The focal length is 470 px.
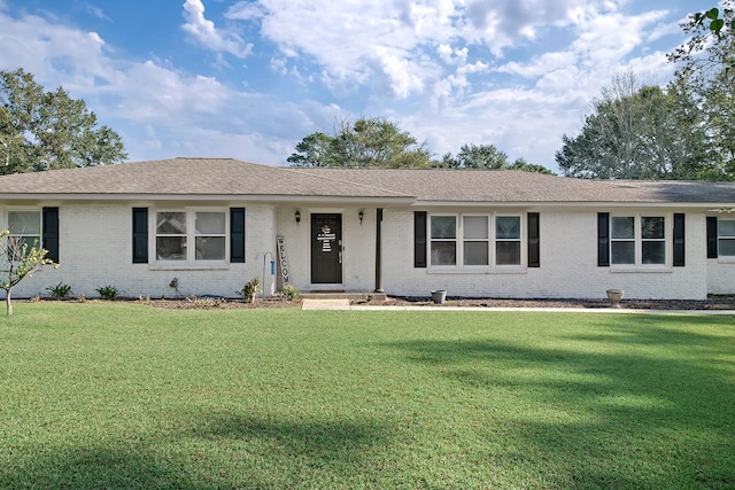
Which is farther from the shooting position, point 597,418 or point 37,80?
point 37,80

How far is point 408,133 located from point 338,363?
120ft

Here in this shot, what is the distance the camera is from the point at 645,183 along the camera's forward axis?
17594 mm

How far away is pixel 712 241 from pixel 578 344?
10.5 m

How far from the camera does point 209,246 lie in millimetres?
12875

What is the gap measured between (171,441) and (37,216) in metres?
11.8

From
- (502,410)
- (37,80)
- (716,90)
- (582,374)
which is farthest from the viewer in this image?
(37,80)

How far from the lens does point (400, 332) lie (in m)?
8.14

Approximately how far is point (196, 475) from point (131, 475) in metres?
0.42

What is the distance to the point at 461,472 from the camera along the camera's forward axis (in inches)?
126

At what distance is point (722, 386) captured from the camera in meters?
5.28

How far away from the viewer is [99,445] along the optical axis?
3.49 meters

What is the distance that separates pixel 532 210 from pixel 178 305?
32.8 ft

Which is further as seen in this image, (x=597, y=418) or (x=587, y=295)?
(x=587, y=295)

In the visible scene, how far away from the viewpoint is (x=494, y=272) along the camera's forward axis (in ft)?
45.4

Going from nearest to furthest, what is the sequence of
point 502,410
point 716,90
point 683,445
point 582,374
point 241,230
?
point 683,445
point 502,410
point 582,374
point 241,230
point 716,90

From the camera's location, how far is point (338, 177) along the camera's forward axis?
16469 millimetres

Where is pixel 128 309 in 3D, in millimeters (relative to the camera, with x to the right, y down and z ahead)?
(-5167, 1388, 10070)

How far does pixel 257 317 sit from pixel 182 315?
1652 millimetres

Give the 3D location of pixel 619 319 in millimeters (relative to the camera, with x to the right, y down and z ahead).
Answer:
(5478, 1622, 10141)

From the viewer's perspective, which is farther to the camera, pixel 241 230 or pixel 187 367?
pixel 241 230

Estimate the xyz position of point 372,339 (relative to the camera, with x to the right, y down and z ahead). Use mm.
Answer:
(83, 1506, 7461)

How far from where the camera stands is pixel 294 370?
561 cm
